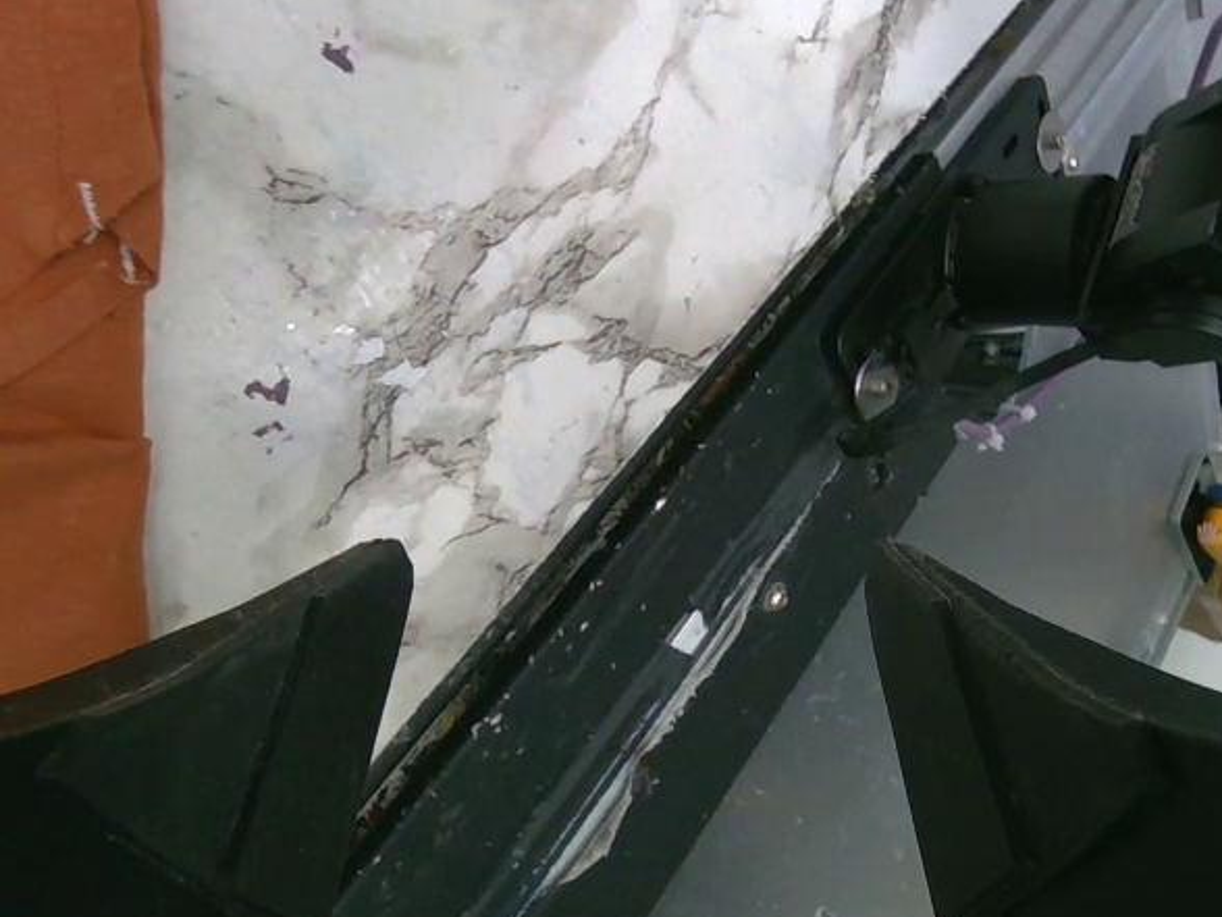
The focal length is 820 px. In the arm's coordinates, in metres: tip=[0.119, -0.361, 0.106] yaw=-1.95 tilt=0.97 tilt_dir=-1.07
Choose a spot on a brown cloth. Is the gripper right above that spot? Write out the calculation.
Brown cloth: at (80, 42)
Where the gripper would land: (405, 483)
Gap right in the picture ≈ -0.064 m
Gap up in the picture ≈ 0.093 m
Picture right, in the arm's axes = (cos(yaw), sin(yaw)) = (cos(-1.95), sin(-1.95)) = (-0.370, -0.929)
Picture up, in the arm's axes = (-sin(yaw), cos(yaw)) = (0.929, -0.370)
Move = gap right * picture right + gap up * picture up = -0.064 * (-0.370, -0.929) + 0.093 * (0.929, -0.370) = (0.110, 0.025) m
Goal = tip + move = (0.119, -0.361) + (0.110, 0.025) = (0.229, -0.336) m
Length of the move = sqrt(0.110^2 + 0.025^2) = 0.113 m
Lined up (within 0.02 m)? 0.113 >= 0.02, so no
